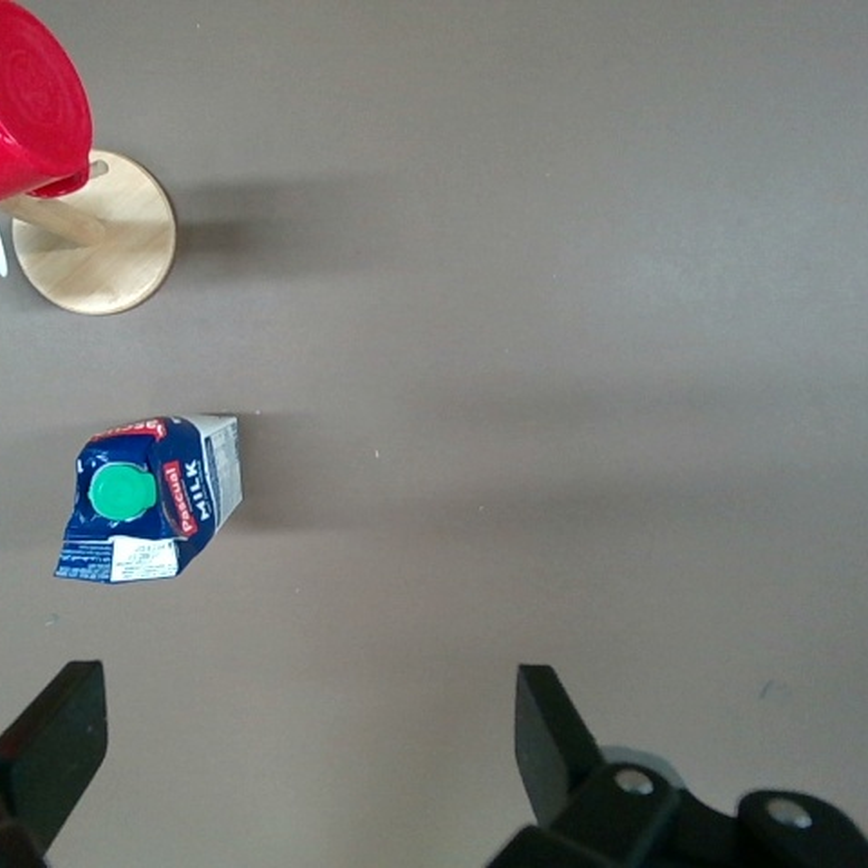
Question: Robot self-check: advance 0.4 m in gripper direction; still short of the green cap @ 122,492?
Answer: No

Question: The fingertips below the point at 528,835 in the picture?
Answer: No

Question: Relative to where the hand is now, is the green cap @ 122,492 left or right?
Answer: left

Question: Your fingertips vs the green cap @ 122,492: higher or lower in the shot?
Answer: Lower

